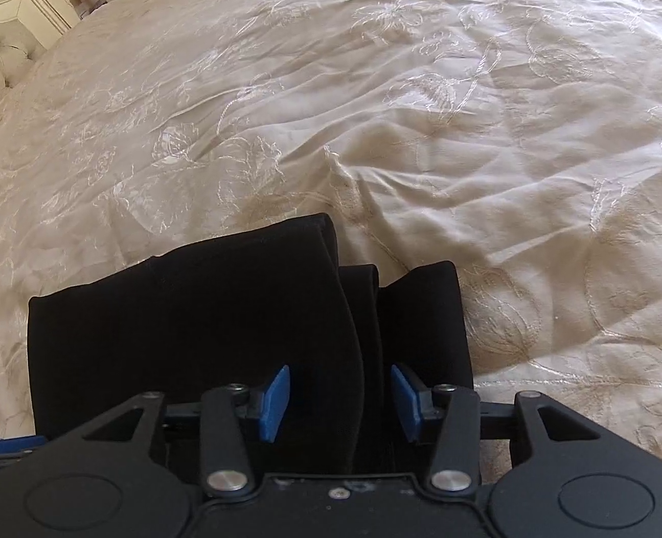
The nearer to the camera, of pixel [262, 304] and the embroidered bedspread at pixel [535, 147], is pixel [262, 304].
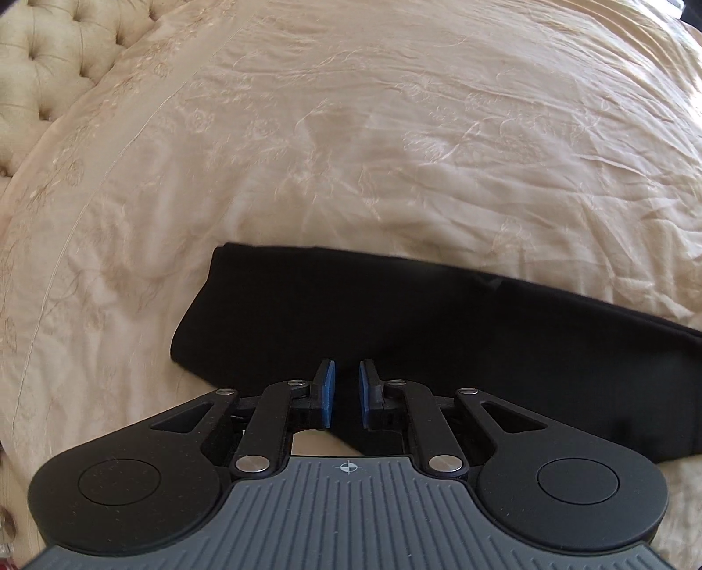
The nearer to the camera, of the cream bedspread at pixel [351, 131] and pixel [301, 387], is pixel [301, 387].
